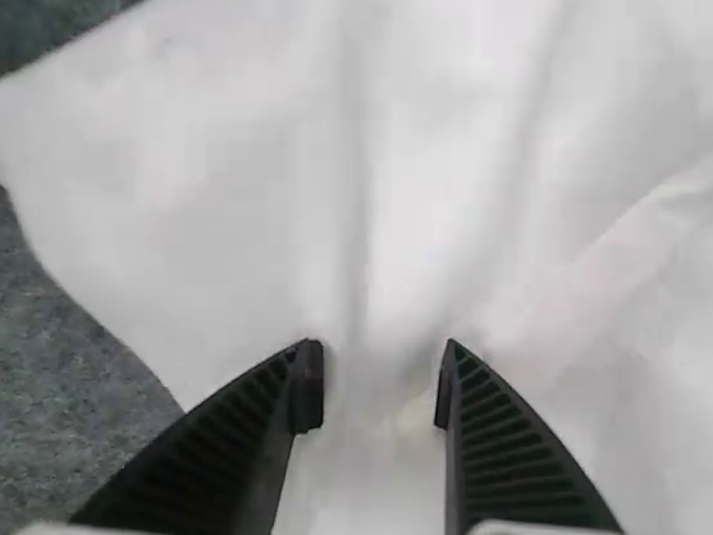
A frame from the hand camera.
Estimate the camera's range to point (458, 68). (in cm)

13.1 cm.

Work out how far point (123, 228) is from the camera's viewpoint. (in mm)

133 mm.

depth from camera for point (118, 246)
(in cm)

13.4 cm.

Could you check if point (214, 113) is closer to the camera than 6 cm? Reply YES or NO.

NO.

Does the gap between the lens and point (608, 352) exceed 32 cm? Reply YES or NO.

NO.

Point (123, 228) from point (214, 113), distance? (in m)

0.034 m.

